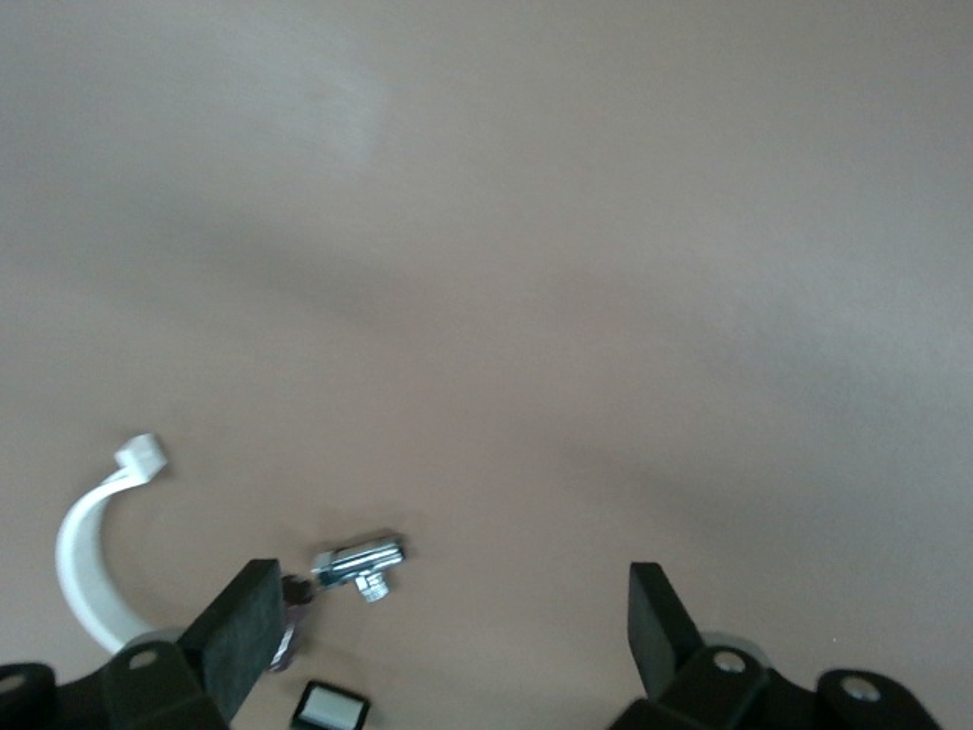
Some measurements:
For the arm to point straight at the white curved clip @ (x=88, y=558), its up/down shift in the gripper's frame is 93 mm down.
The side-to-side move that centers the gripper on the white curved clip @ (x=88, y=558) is 277 mm left.
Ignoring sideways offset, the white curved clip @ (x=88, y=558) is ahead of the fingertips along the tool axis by 244 mm.
